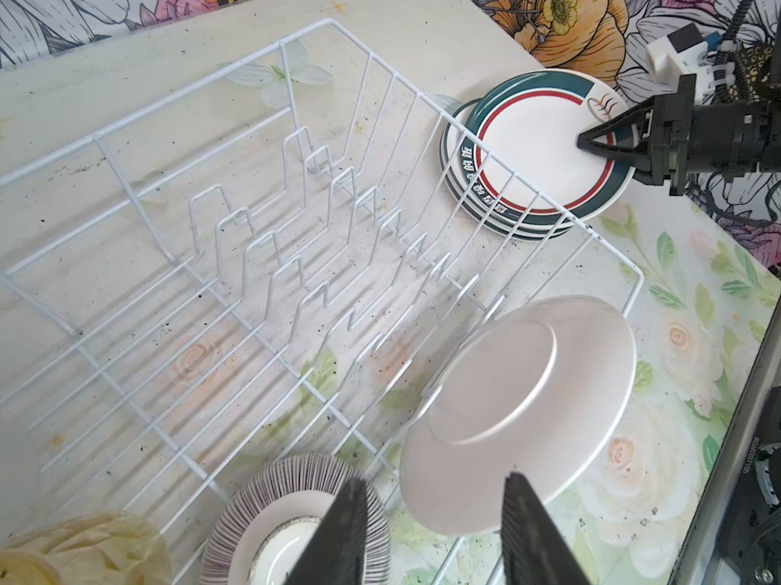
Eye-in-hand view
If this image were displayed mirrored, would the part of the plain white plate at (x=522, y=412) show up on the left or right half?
left
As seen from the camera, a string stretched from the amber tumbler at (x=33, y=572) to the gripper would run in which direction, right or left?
right
